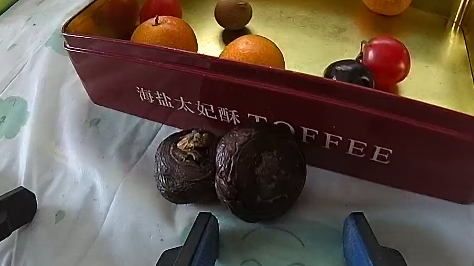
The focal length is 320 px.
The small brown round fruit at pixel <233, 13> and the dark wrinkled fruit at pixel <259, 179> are 5.2 in apart.
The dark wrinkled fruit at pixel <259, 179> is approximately 1.4 in in width.
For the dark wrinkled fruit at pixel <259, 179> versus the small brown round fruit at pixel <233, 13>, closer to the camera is the dark wrinkled fruit.
